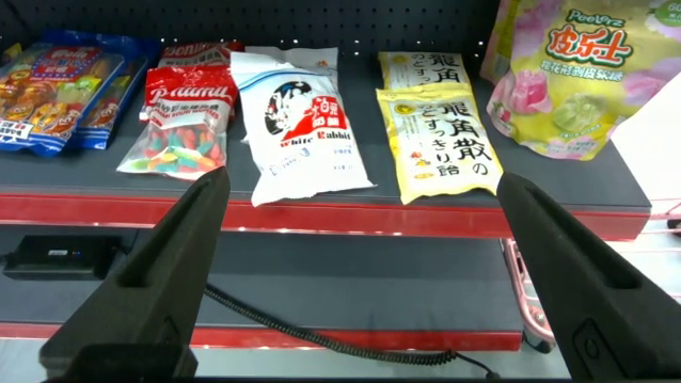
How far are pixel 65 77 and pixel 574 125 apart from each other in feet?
1.802

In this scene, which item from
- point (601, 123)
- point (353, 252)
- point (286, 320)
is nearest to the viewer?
point (601, 123)

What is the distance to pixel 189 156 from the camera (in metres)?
0.347

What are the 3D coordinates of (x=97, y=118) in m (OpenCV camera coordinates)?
(-0.264, -0.079, 0.382)

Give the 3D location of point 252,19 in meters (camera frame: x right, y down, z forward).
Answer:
(-0.111, -0.217, 0.447)

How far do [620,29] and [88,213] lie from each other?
20.06 inches

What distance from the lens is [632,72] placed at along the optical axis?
1.006 feet

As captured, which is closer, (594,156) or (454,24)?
(594,156)

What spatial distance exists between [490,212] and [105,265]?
0.654 m

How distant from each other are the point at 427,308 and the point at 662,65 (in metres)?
0.428

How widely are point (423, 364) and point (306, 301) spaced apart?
208mm

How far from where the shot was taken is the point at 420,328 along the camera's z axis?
55.8cm

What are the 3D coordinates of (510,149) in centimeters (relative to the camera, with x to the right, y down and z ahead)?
(18.7, -4.5, 38.8)

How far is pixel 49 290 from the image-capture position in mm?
603

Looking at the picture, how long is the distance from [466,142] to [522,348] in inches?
17.06

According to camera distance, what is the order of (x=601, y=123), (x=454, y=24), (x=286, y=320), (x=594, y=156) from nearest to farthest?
(x=601, y=123) → (x=594, y=156) → (x=454, y=24) → (x=286, y=320)

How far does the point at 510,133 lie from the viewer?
392mm

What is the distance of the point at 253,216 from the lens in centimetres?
33.5

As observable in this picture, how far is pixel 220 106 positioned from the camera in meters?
0.376

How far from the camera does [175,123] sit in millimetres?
362

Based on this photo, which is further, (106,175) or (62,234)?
(62,234)

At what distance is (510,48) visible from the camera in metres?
0.401
